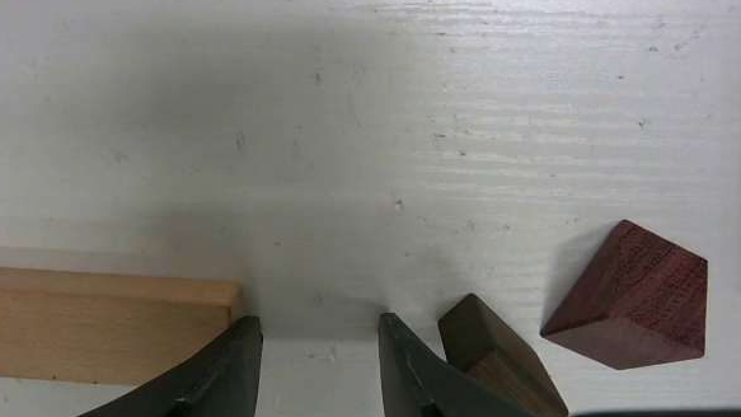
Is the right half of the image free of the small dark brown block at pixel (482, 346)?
no
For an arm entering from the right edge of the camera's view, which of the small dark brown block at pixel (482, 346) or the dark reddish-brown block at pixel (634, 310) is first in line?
the dark reddish-brown block
